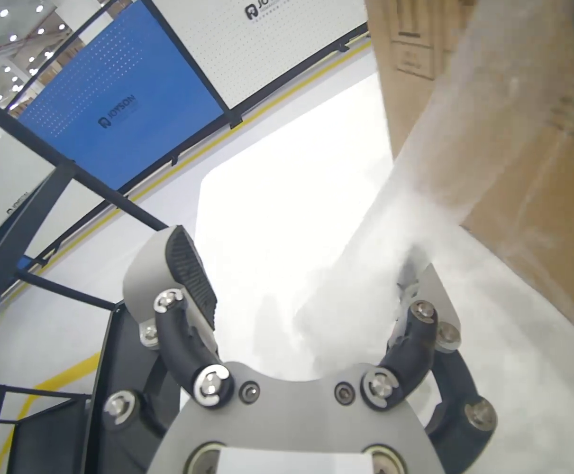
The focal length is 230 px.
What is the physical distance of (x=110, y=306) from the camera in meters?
0.667

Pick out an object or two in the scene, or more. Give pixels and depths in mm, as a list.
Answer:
- box wall (533,149): 78 mm

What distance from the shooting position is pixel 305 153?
310 millimetres

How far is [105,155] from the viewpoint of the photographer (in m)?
2.049

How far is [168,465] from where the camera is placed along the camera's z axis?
46 millimetres

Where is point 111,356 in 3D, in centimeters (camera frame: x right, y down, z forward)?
(-47.5, 32.0, 60.6)

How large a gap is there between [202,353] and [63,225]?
3212 mm

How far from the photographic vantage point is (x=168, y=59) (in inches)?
65.88

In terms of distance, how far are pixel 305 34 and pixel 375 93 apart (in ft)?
6.710

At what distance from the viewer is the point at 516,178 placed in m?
0.094

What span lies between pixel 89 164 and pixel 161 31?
1.329 meters

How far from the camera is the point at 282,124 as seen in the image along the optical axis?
1720mm

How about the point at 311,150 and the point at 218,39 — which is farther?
the point at 218,39

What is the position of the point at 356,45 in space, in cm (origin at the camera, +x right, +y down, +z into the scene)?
(60.5, -169.4, 188.1)

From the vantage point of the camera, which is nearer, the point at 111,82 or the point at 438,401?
the point at 438,401

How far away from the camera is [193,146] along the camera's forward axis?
2.240 meters

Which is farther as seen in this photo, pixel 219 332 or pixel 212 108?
pixel 212 108

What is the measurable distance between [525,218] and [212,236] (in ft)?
0.991
